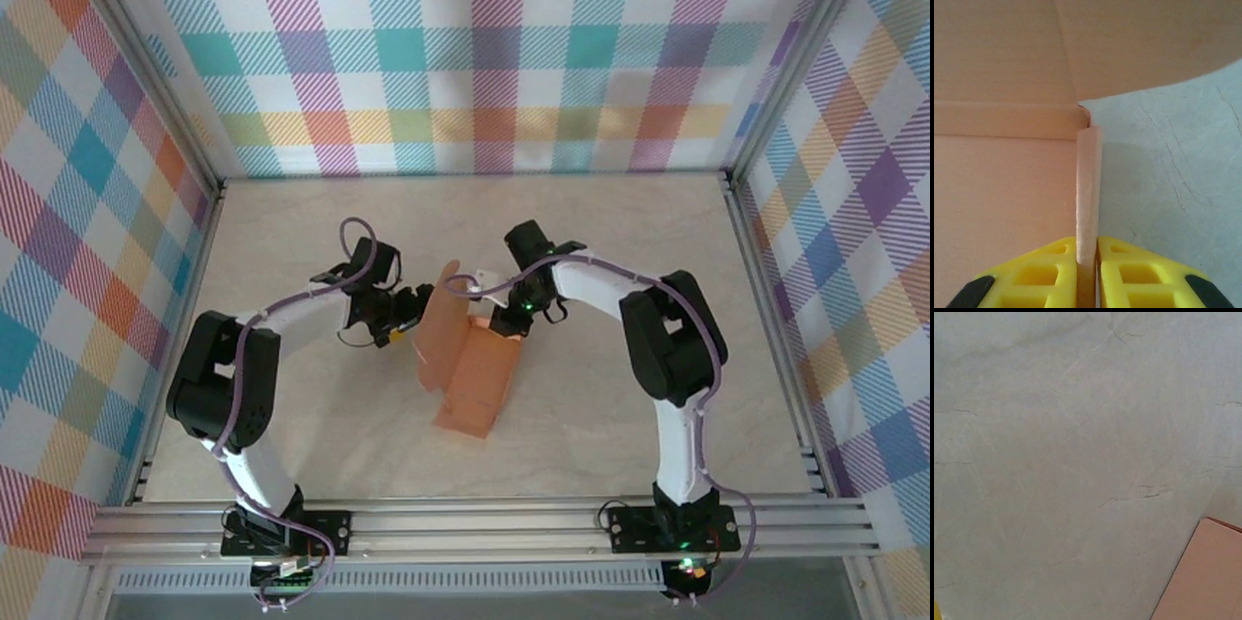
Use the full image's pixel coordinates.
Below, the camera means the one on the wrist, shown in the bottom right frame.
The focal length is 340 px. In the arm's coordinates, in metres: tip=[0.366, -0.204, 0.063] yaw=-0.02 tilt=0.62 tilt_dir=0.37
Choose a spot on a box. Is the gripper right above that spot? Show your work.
Box: pixel (1219, 609)
Where the gripper would land: (1028, 560)
Gap right in the image: about 0.069 m
Gap up in the image: about -0.027 m
Image right, in the arm's axes = (cos(yaw), sin(yaw)) = (cos(-0.02), sin(-0.02)) = (1.000, -0.020)
Image up, in the arm's axes = (-sin(yaw), cos(yaw)) = (0.020, 1.000)
Move = gap right * image right + gap up * image up = 0.069 * (1.000, -0.020) + (-0.027) * (0.020, 1.000) = (0.068, -0.028) m
New position = tip + move = (0.366, -0.204) + (0.068, -0.028) = (0.434, -0.232) m
Distance to move = sqrt(0.068^2 + (-0.028)^2) = 0.074 m
Lined up (within 0.02 m)? 0.074 >= 0.02, so no
